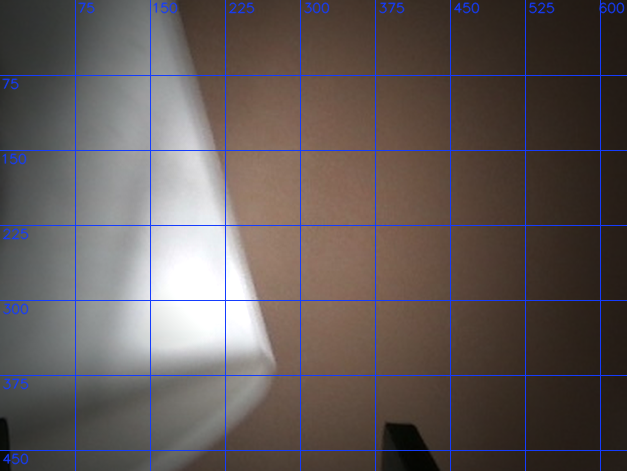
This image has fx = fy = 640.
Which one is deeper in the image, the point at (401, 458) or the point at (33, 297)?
The point at (33, 297).

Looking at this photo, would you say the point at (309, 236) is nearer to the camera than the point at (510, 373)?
Yes.

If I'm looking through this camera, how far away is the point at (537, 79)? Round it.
43 cm.

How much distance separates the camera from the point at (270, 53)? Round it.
38 cm.

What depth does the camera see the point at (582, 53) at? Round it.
44 cm.

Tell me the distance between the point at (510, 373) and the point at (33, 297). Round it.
35 cm.

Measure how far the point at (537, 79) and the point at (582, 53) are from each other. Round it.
4 cm.

